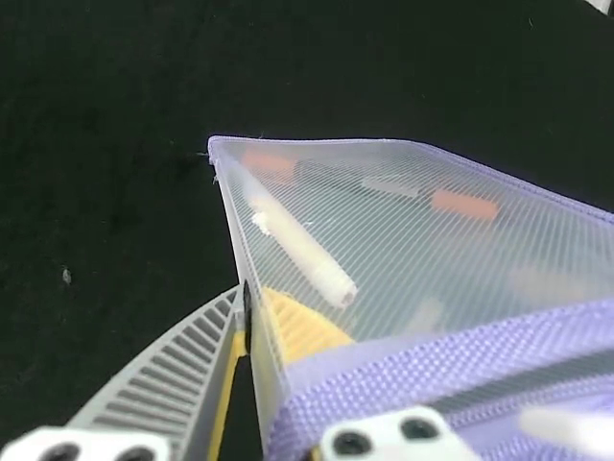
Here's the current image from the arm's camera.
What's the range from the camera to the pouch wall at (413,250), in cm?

23.2 cm

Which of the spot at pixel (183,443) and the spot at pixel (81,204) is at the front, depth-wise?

the spot at pixel (183,443)

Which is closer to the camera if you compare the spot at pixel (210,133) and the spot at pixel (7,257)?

the spot at pixel (7,257)

